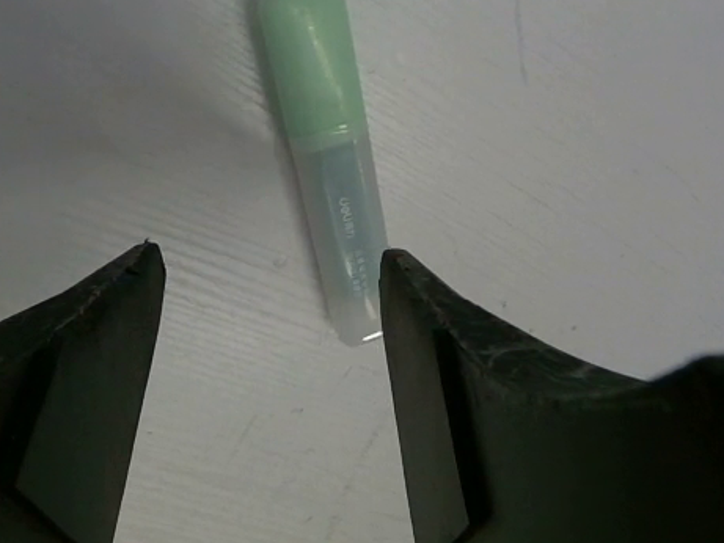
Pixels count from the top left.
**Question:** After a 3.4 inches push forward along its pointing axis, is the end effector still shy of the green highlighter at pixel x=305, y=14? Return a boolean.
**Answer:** false

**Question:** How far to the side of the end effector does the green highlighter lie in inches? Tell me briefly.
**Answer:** It comes to 0.3 inches to the right.

